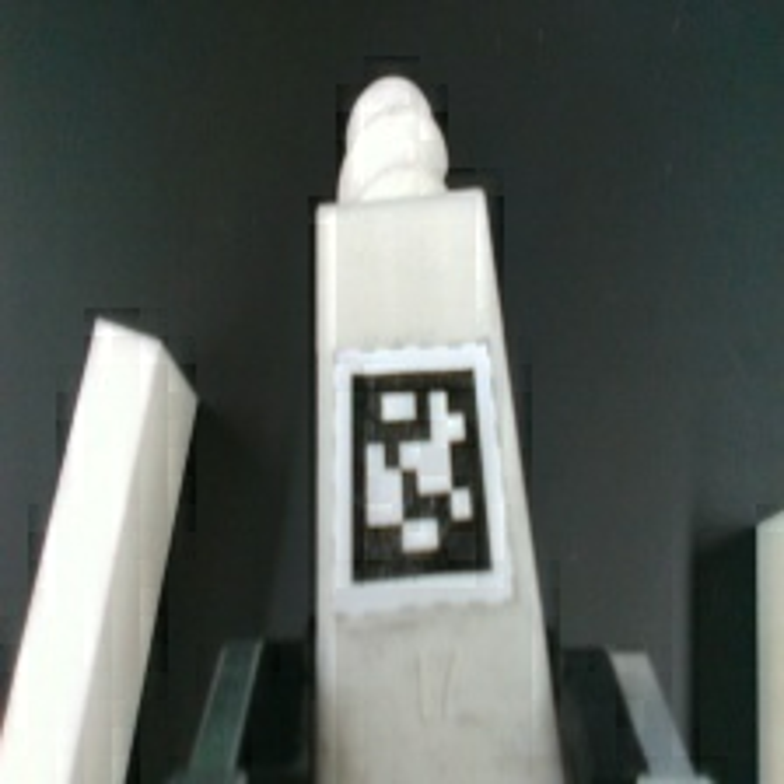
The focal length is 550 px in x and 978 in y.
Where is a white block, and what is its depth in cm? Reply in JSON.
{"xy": [92, 607], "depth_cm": 14.3}
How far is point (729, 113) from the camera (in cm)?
20.6
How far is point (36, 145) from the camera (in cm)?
20.6
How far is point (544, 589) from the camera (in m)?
0.174
